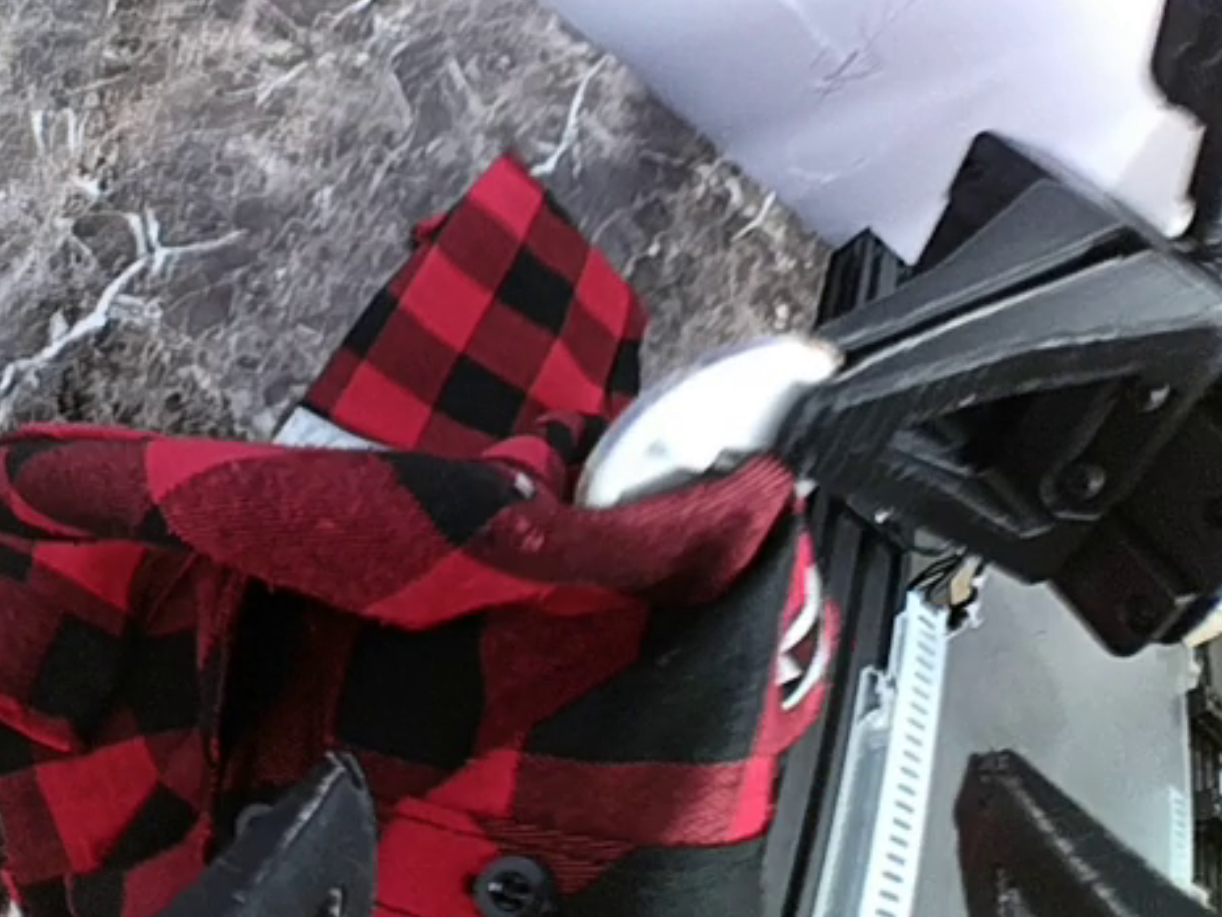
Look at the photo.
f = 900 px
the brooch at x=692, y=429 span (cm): 3.7
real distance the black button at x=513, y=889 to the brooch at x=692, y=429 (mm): 74
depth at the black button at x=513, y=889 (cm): 11.5
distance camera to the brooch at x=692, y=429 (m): 0.112
